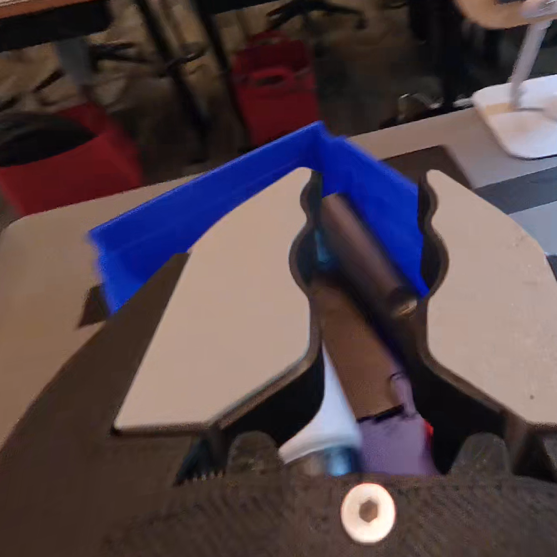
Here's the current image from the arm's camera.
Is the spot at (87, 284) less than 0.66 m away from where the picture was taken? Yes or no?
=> Yes.
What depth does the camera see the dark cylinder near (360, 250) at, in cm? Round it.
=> Roughly 36 cm.
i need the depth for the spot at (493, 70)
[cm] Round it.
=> Roughly 180 cm.
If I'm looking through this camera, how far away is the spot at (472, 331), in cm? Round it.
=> Roughly 7 cm.
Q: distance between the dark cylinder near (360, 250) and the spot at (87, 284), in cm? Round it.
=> Roughly 29 cm.
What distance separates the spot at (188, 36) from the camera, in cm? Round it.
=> Roughly 300 cm.
